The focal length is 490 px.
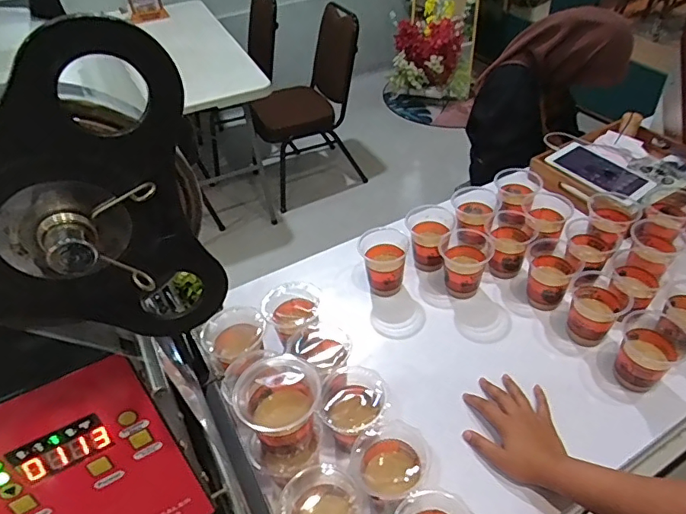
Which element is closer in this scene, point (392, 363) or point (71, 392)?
point (71, 392)

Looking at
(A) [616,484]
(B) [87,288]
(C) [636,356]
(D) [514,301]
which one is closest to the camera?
(B) [87,288]

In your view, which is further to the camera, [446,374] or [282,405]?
[446,374]

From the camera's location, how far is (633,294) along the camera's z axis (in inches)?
28.42

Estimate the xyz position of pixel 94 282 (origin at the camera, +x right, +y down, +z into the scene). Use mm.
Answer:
(-120, 13, 250)

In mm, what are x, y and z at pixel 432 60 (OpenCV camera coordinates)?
(503, -1094, 2713)

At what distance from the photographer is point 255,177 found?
2562 millimetres

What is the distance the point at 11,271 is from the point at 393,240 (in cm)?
66.9

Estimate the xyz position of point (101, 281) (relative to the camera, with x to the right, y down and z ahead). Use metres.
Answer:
(-0.117, 0.012, 0.252)

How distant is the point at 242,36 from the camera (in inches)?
104.33

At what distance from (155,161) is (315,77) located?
2.37 m

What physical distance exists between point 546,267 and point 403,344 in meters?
0.28

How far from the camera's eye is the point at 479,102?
1.40 meters

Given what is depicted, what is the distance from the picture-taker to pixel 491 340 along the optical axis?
0.79 m

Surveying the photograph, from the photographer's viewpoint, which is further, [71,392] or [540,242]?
[540,242]

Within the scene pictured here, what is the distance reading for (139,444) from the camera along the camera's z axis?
0.34 m

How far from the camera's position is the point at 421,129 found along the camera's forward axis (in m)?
2.75

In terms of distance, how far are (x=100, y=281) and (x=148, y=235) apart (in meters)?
0.03

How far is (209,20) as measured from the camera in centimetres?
237.1

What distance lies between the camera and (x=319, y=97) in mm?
2356

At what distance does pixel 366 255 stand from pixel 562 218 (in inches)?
14.42

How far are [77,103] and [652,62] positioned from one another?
8.994 ft

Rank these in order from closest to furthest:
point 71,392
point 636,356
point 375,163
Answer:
1. point 71,392
2. point 636,356
3. point 375,163
